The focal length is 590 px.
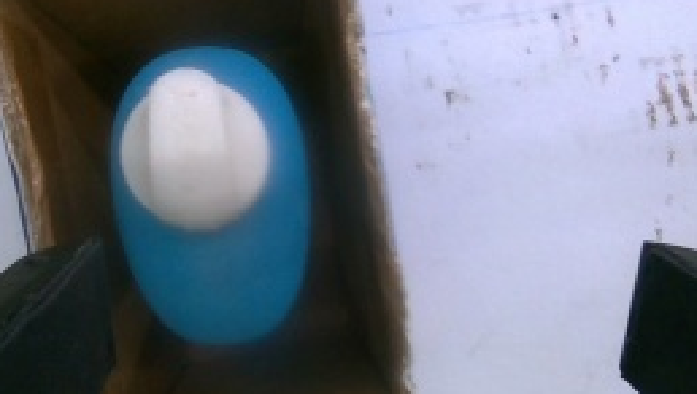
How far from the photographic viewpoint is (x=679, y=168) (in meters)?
0.35

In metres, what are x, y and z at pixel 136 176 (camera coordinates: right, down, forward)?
(-0.046, -0.004, 0.125)

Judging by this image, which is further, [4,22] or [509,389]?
[509,389]

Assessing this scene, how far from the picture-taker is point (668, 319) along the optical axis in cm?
8.9

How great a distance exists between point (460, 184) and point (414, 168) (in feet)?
0.09

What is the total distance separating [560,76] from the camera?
1.123 feet

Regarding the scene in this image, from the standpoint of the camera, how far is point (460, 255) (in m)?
0.33

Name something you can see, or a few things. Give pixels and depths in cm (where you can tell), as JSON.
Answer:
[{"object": "brown box walls", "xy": [349, 171]}, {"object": "bottle", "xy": [214, 255], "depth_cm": 14.5}]

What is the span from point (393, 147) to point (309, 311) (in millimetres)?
102

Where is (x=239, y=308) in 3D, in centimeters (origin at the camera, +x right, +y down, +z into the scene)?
(-3.0, 3.1, 15.8)

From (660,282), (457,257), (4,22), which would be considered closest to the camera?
(660,282)

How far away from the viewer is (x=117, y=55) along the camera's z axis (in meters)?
0.24

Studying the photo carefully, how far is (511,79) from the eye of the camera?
33.9 centimetres

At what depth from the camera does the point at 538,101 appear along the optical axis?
34.0 centimetres

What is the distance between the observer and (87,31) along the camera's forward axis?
0.692 ft

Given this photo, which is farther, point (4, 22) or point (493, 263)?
point (493, 263)

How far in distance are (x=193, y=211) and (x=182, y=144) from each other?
0.01 m

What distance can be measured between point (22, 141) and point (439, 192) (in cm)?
22.7
